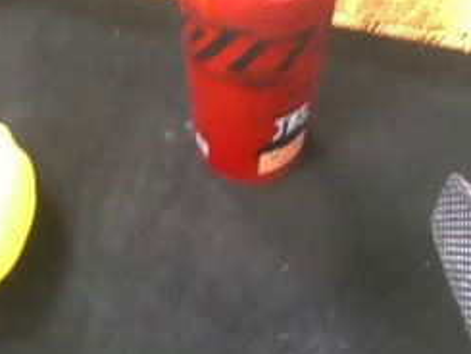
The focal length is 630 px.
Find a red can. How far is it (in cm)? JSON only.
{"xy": [256, 24], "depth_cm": 21.1}
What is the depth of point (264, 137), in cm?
28.0
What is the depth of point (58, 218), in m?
0.32
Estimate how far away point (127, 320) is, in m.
0.30
